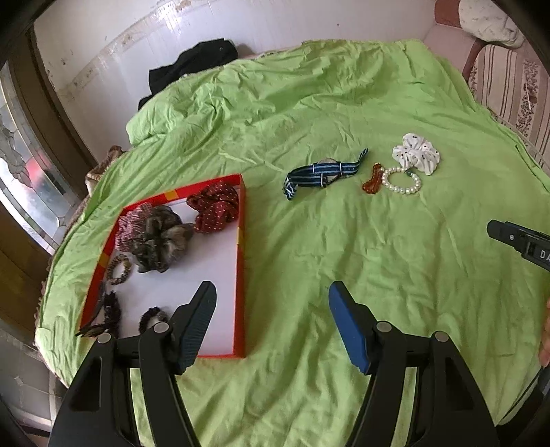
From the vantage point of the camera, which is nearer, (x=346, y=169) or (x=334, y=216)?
(x=334, y=216)

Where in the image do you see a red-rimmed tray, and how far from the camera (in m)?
(240,261), 0.232 m

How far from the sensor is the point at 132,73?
0.586 metres

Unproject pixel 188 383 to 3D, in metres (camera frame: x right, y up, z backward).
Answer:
(-0.087, -0.158, -0.162)

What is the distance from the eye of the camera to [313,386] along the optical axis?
0.145m

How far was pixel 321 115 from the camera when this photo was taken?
17.21 inches

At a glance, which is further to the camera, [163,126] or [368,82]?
[163,126]

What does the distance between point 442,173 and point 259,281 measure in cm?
33.6

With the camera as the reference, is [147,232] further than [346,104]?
No

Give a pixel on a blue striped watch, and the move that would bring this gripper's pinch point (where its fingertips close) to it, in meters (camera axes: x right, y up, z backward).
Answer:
(321,173), offset (0.073, 0.119, -0.177)

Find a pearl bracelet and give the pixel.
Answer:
(402, 181)

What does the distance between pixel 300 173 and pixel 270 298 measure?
187mm

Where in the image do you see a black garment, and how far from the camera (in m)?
[193,65], 0.505 m

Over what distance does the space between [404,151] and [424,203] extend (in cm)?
9.4

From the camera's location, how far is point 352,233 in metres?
0.240

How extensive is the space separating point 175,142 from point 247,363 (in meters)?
0.517

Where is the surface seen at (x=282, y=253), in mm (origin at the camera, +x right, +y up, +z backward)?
(11, -28, -247)

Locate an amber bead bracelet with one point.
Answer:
(372, 179)

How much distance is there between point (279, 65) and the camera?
16.95 inches

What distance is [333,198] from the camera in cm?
28.0

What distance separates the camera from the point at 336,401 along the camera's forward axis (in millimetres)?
130

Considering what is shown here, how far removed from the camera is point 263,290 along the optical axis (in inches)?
8.75

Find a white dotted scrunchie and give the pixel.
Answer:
[416, 154]
